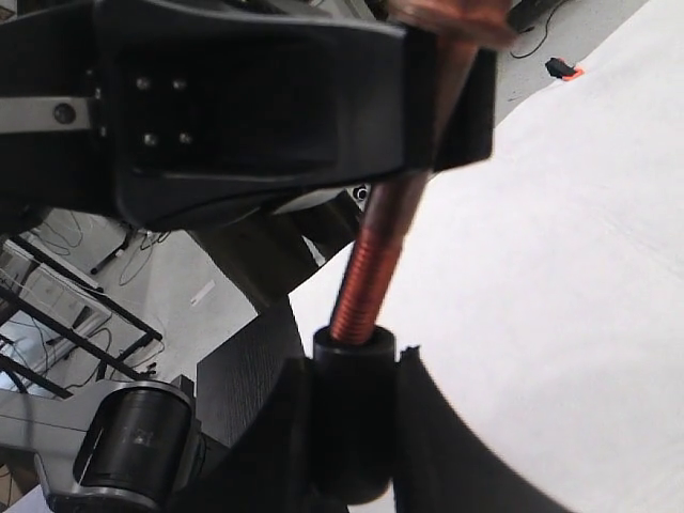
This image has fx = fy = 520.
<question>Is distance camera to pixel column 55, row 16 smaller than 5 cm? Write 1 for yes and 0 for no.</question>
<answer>0</answer>
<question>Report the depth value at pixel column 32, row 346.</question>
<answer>321.2 cm</answer>
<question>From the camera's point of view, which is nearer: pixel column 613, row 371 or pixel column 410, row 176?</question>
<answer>pixel column 410, row 176</answer>
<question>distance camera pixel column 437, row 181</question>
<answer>64.3 cm</answer>
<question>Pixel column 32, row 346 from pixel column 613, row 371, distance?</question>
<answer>358.3 cm</answer>
